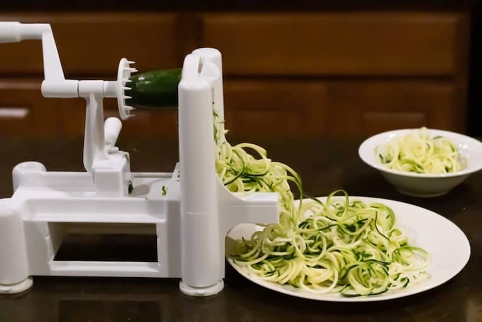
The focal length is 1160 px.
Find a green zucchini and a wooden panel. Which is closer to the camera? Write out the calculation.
Green zucchini: pixel (154, 89), depth: about 123.7 cm
Wooden panel: pixel (336, 42), depth: about 223.2 cm
Comparison: 123.7 < 223.2
Closer to the camera: green zucchini
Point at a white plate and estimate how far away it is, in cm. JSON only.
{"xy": [417, 234], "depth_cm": 134.6}
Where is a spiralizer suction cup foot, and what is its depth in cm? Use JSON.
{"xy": [201, 290], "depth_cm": 123.7}
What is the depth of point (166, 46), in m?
2.256
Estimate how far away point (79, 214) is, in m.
1.253
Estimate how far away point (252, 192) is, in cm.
126.6
